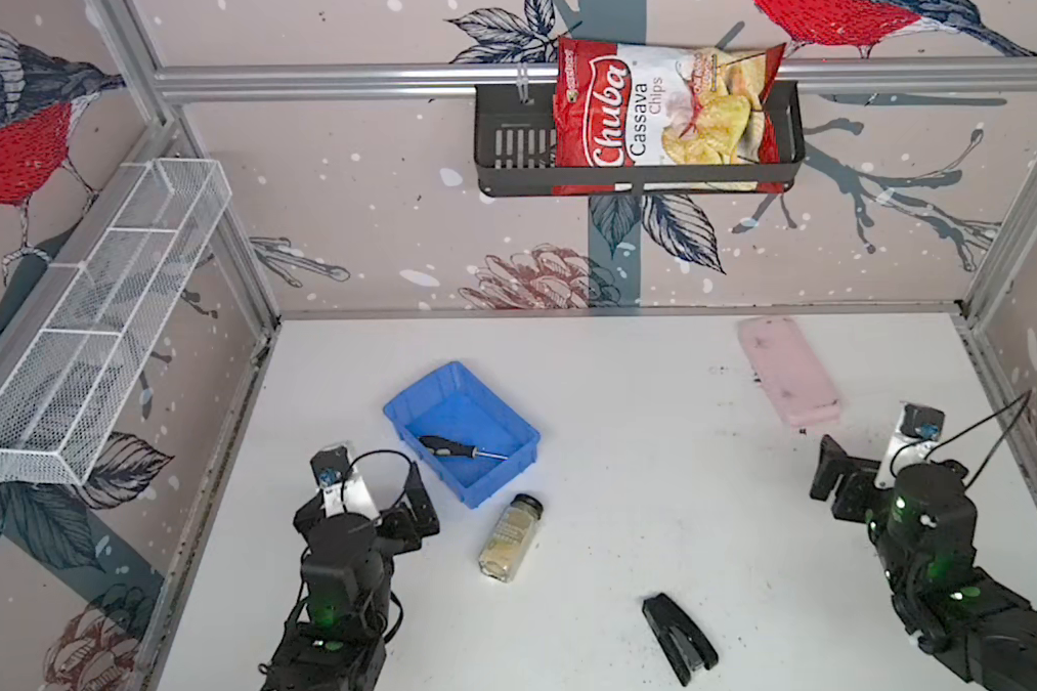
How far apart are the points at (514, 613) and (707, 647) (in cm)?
23.9
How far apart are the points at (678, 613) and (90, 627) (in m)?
0.67
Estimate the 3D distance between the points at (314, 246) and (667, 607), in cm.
76.7
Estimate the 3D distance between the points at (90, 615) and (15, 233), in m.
0.43
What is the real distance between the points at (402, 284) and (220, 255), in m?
0.28
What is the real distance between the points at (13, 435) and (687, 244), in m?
0.90
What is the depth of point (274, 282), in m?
1.22
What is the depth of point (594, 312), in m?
1.28
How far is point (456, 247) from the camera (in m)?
1.18
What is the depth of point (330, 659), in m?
0.63
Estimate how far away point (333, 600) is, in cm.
64.2
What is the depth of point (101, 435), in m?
0.70
